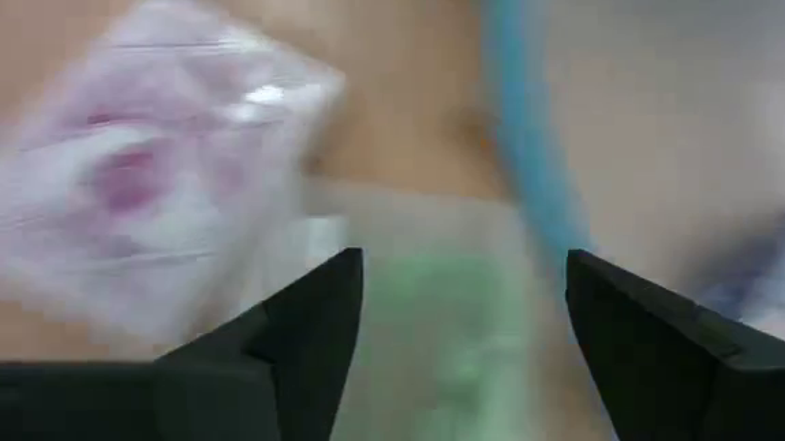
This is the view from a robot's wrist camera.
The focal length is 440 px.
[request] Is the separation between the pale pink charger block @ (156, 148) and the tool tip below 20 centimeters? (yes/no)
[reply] yes
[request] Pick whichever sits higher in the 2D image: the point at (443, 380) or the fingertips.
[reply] the fingertips
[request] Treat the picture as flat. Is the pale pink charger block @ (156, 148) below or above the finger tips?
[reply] above
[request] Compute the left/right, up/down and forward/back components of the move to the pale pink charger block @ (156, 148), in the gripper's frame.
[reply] 10.0 centimeters left, then 2.1 centimeters up, then 4.2 centimeters forward
